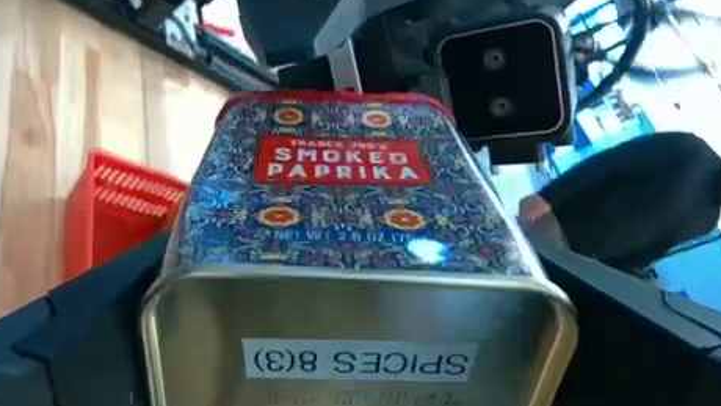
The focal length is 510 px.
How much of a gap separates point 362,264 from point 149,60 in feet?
1.93

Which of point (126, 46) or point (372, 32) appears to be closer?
point (372, 32)

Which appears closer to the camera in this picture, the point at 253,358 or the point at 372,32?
the point at 253,358

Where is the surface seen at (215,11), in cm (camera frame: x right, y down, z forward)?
(-21.2, -28.0, 71.3)

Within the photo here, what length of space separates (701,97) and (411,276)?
4.10 m

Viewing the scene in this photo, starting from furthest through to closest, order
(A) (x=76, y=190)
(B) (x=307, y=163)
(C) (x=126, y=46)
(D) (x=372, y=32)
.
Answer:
(C) (x=126, y=46), (A) (x=76, y=190), (D) (x=372, y=32), (B) (x=307, y=163)

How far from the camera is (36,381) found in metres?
0.05

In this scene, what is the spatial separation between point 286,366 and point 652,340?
50 mm

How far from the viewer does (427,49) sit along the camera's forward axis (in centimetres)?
20.3

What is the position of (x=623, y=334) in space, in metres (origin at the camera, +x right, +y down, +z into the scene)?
(0.036, 0.018, 0.076)

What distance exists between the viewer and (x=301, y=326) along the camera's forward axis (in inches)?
2.97

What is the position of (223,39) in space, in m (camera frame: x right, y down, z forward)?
(-0.197, -0.233, 0.702)

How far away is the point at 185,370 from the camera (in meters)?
0.08

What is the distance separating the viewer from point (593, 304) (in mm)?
82

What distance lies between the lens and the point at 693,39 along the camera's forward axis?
11.377 feet

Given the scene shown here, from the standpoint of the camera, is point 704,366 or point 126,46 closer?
point 704,366

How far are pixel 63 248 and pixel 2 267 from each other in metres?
0.05

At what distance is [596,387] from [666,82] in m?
4.08

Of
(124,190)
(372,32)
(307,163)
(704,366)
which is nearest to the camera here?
(704,366)

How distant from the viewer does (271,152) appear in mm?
101

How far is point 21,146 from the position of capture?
0.39 metres

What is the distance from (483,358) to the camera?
0.263 feet

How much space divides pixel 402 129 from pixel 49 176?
39.4 centimetres
